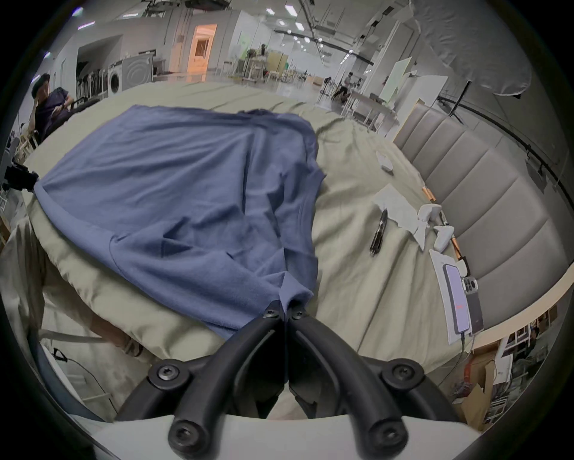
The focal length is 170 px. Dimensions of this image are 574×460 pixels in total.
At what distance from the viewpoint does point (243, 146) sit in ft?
0.935

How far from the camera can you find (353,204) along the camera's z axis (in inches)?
11.38

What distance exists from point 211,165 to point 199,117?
235mm

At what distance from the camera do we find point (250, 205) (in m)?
0.212

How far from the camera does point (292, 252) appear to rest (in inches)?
7.41

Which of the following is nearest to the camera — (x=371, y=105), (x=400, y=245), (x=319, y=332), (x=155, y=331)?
(x=319, y=332)

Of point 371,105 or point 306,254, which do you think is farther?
point 371,105

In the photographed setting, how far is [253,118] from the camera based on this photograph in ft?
1.201

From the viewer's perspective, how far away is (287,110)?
1.828ft

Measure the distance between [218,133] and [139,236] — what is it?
27.5 cm

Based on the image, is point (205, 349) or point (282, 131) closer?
point (205, 349)

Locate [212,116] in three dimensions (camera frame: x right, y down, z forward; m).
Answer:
(-0.190, -0.286, 0.340)

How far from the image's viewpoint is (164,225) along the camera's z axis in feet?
0.515

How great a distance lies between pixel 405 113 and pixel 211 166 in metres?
3.462

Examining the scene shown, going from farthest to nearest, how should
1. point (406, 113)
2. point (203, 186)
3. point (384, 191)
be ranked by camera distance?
point (406, 113) → point (384, 191) → point (203, 186)

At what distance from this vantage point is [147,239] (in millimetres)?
139

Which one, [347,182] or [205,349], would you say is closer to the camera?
[205,349]

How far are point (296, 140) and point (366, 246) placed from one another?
278mm

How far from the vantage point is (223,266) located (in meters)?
0.141

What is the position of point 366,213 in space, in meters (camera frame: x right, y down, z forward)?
(0.143, -0.030, 0.285)

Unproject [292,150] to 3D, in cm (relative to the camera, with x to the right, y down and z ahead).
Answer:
(1.1, -16.1, 31.9)

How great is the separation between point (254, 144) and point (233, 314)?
0.301m

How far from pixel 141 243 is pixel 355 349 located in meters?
0.250
